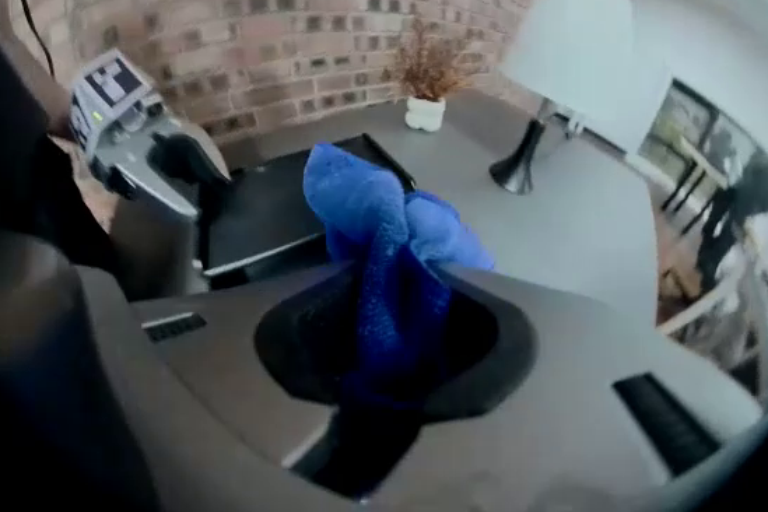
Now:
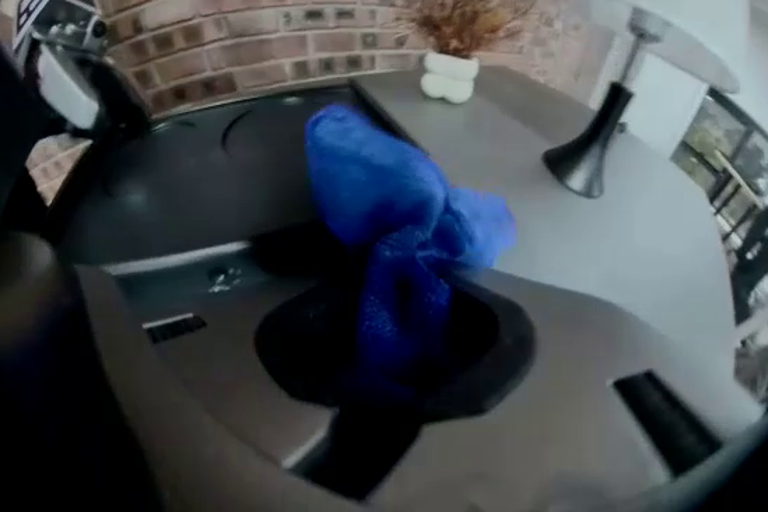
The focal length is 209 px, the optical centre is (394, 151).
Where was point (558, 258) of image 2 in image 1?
[492, 228]
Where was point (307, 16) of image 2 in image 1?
[312, 64]
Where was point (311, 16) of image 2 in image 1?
[315, 64]
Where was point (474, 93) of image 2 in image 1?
[443, 123]
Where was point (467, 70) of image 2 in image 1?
[438, 109]
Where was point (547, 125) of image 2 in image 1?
[496, 142]
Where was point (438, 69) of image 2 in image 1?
[417, 109]
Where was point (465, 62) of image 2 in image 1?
[435, 104]
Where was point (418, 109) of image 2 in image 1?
[402, 138]
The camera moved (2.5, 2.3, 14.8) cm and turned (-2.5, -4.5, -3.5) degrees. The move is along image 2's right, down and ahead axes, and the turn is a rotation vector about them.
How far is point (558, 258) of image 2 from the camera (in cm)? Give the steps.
In image 1: (492, 228)
Lens distortion: too large to triangulate
Depth by eye: about 14.8 cm
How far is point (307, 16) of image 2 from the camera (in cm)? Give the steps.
In image 1: (312, 64)
Lens distortion: too large to triangulate
Depth by eye: about 41.6 cm
